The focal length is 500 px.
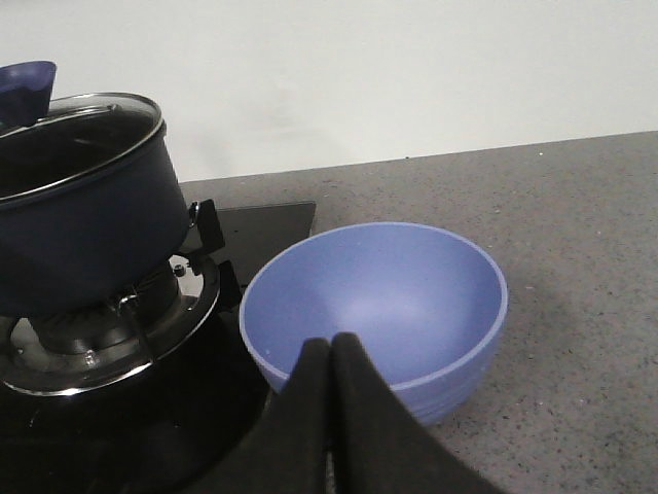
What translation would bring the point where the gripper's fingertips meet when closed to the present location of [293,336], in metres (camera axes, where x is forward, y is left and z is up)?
(0.203, 0.026, -0.032)

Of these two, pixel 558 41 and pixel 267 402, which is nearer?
pixel 267 402

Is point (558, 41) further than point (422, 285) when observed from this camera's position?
Yes

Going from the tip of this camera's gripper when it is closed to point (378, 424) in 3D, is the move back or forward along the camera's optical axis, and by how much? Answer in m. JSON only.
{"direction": "back", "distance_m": 0.041}

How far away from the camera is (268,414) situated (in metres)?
0.081

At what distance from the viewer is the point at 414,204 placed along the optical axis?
20.48 inches

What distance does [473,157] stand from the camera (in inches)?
23.20

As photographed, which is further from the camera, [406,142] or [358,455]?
[406,142]

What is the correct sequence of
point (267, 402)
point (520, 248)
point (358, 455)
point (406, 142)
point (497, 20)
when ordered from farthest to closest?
point (406, 142) → point (497, 20) → point (520, 248) → point (267, 402) → point (358, 455)

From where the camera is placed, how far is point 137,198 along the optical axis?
331 millimetres

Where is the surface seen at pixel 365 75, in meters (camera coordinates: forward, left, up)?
(0.584, -0.038, 0.186)

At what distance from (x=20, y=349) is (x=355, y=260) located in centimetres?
26.4

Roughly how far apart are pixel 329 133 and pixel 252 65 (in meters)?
0.119

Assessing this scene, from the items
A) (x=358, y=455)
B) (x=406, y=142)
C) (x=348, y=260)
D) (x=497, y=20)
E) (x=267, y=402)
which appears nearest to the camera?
(x=358, y=455)

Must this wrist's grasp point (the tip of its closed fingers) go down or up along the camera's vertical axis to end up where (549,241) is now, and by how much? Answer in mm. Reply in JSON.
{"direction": "up", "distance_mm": 28}

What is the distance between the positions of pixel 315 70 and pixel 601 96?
33.5cm

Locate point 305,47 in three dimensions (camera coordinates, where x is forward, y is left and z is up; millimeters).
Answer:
(569, 31, 212)

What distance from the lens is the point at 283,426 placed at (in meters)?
0.077

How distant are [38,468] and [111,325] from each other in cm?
10.0

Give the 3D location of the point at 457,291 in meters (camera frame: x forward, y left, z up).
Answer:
(0.327, -0.080, -0.036)

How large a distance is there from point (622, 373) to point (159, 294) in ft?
1.056

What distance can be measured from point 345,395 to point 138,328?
0.302 metres

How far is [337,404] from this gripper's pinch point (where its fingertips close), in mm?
29

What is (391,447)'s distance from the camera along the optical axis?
71 mm

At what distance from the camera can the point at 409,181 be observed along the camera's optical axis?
563mm

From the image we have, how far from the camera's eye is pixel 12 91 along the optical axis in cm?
32.7

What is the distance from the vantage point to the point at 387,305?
0.358 metres
